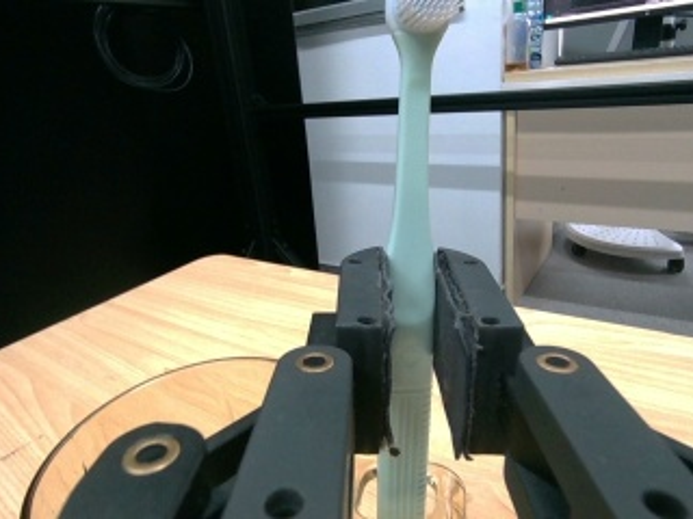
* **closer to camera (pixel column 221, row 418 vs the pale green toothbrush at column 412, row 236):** The pale green toothbrush at column 412, row 236.
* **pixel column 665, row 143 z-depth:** 112 centimeters.
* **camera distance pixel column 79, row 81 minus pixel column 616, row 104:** 33 centimeters.
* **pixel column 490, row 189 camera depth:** 139 centimeters.
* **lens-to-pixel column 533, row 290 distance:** 162 centimeters.
